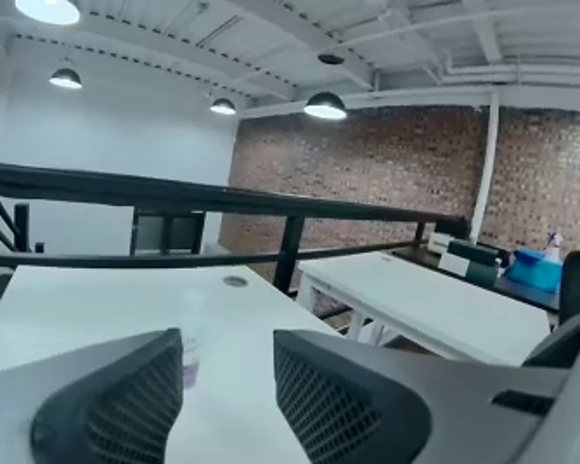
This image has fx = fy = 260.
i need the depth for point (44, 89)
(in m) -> 3.053 m.
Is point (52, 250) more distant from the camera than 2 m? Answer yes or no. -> Yes.
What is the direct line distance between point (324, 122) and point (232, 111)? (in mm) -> 1777 mm.
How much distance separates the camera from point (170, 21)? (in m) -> 2.719 m.
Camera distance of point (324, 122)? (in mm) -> 4793 mm.
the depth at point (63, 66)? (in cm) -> 315.8 cm.
